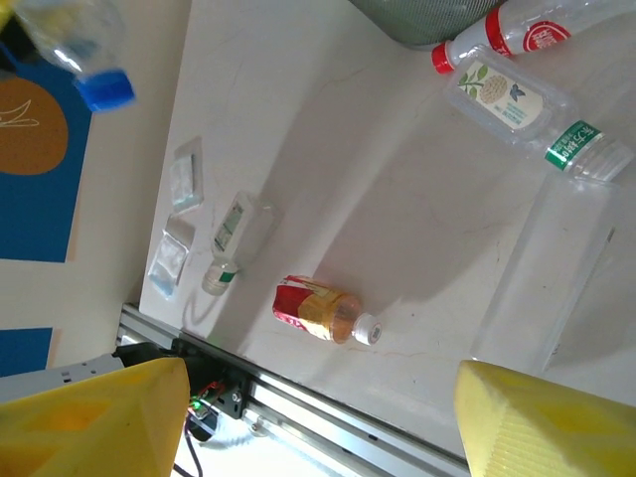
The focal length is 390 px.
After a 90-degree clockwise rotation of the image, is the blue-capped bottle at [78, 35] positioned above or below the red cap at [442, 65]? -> above
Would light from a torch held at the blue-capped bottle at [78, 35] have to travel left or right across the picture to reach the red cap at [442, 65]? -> right
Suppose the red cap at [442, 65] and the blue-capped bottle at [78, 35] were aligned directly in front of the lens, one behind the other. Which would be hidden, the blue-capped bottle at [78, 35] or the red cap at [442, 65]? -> the red cap
